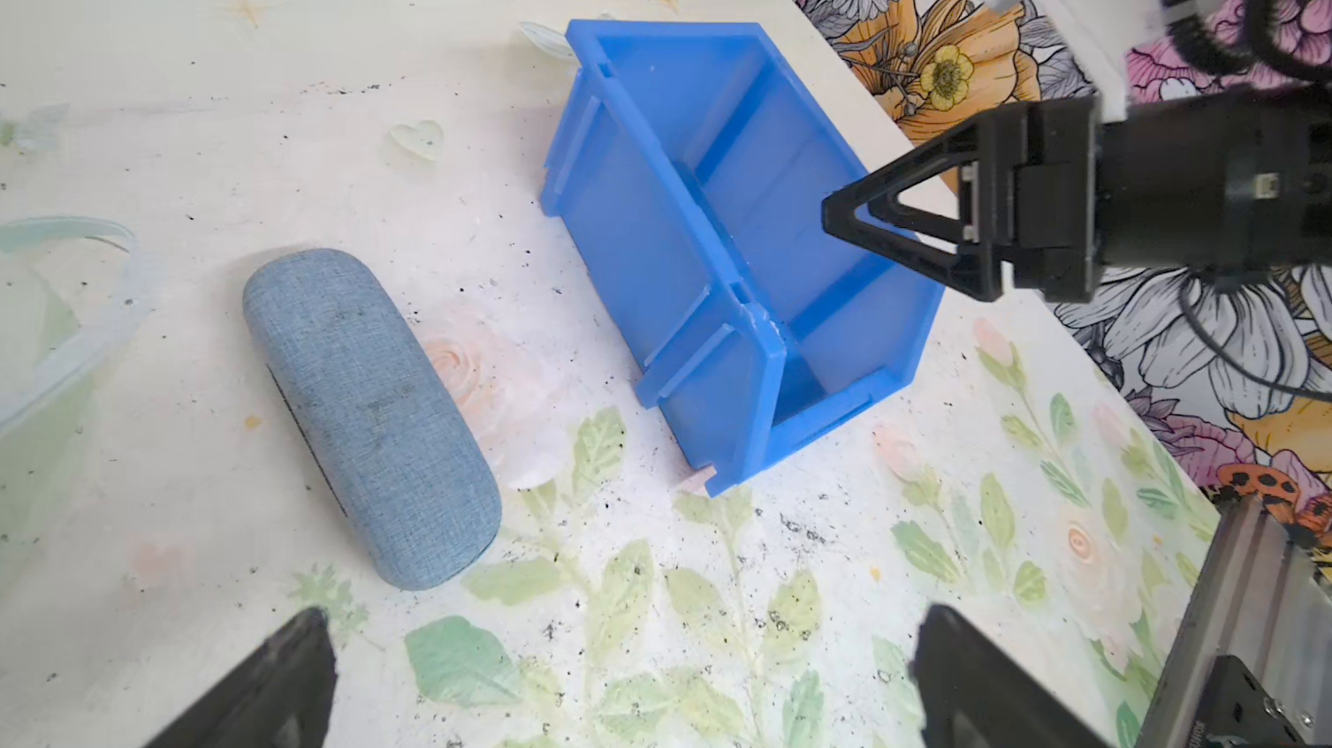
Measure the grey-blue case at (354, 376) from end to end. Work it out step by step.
Actual size ≈ 15.7 cm
Edges: (287, 255), (461, 569)
Apparent size = √((461 - 287)² + (569 - 255)²) = 359 px
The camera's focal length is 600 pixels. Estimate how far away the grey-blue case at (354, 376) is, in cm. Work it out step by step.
Distance = focal length × actual size / apparent size = 600 × 15.7 / 359 = 26.2 cm
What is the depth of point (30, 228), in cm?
27.3
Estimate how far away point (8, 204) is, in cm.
27.5
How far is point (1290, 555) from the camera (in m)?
0.54
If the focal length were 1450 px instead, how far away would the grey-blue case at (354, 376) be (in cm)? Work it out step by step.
Distance = focal length × actual size / apparent size = 1450 × 15.7 / 359 = 63.4 cm
